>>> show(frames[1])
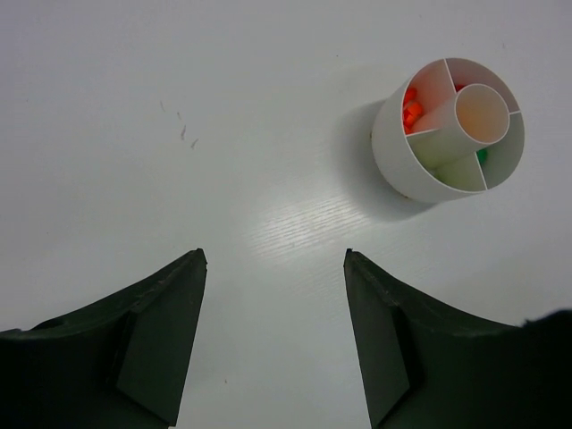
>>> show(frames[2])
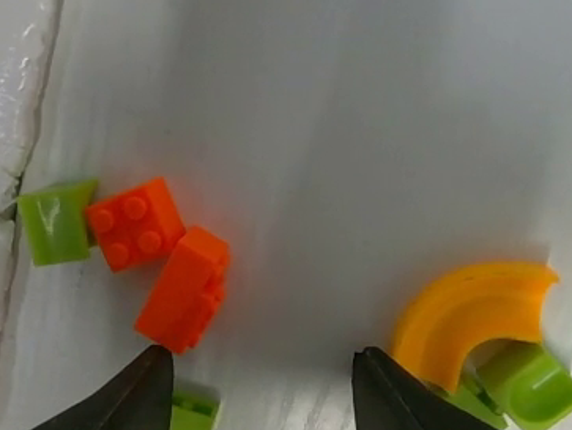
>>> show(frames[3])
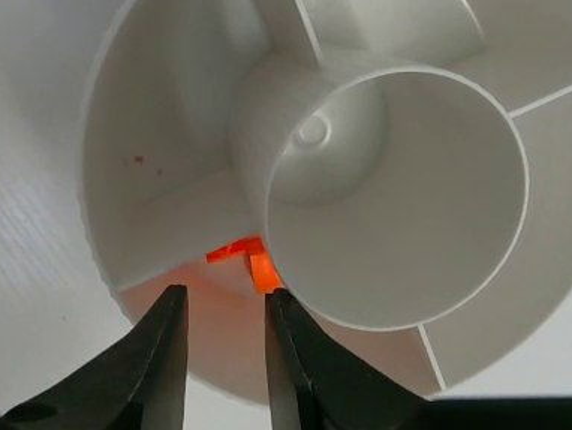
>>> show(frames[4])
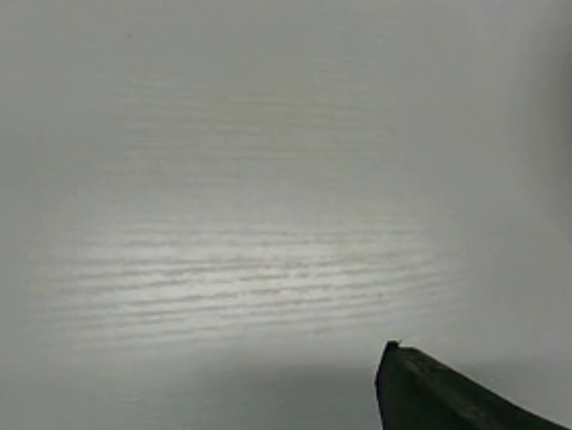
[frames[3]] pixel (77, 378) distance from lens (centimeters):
8.6
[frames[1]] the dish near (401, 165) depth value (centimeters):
36.7
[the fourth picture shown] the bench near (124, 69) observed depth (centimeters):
35.5
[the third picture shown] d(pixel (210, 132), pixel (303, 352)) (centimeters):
14.8
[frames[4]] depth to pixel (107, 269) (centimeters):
34.0
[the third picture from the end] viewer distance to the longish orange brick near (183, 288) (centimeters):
13.4
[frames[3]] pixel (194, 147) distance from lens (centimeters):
23.2
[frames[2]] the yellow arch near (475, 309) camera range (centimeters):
13.9
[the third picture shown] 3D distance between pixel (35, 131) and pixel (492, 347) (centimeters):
18.3
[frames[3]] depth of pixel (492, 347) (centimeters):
18.4
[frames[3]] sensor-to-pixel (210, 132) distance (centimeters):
23.1
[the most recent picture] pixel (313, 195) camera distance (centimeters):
38.4
